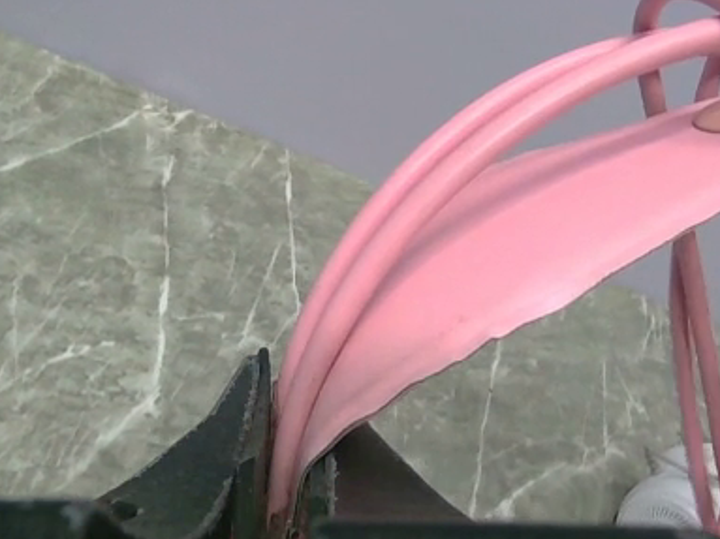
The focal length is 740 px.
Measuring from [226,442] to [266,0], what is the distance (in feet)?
1.57

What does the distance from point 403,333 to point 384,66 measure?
495mm

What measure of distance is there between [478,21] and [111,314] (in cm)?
32.6

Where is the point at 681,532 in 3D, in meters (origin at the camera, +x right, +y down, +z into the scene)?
(0.016, 0.013, 0.036)

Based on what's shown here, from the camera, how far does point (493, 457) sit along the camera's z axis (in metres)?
0.55

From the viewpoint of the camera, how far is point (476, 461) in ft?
1.77

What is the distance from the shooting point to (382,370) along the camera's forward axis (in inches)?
3.84

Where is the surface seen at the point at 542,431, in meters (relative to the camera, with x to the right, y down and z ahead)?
(0.146, 0.130, 0.591)

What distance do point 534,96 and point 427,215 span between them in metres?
0.02

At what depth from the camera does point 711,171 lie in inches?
4.00

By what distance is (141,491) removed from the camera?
80 mm

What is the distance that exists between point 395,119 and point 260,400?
511mm

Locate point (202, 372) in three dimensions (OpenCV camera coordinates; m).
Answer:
(-0.102, 0.067, 0.469)

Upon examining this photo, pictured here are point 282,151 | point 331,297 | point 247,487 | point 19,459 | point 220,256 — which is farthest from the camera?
point 282,151

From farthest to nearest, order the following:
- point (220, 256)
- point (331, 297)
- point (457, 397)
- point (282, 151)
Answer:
point (282, 151), point (457, 397), point (220, 256), point (331, 297)

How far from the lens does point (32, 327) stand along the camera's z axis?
43.0cm

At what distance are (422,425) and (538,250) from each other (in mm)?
450

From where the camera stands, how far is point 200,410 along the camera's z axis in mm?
453

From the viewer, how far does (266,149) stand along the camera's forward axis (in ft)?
2.01

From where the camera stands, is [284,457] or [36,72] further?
[36,72]

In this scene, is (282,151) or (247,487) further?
(282,151)

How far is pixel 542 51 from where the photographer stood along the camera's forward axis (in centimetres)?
55.2

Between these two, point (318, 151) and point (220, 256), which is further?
point (318, 151)
